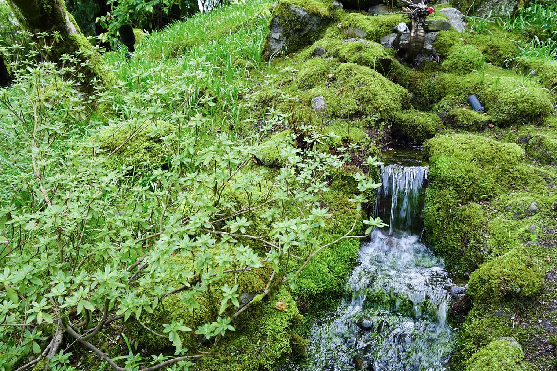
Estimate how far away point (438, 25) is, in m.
5.645
